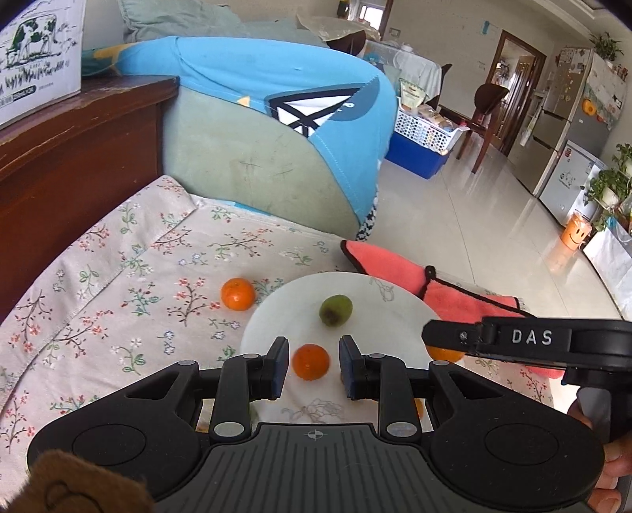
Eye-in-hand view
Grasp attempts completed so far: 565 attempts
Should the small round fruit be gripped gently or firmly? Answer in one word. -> Gently
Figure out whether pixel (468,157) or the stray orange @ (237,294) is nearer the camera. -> stray orange @ (237,294)
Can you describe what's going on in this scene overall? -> A black gripper is held over a white plate with small round fruit, resting on a floral cloth. Behind it are a bright blue cloth and a room with a shiny tiled floor, a fridge, a chair and some potted plants.
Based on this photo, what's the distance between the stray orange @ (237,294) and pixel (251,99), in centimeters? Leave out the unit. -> 23.8
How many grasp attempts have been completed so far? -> So far, 565 grasp attempts have been completed.
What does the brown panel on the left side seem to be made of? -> It seems to be made of polished dark wood.
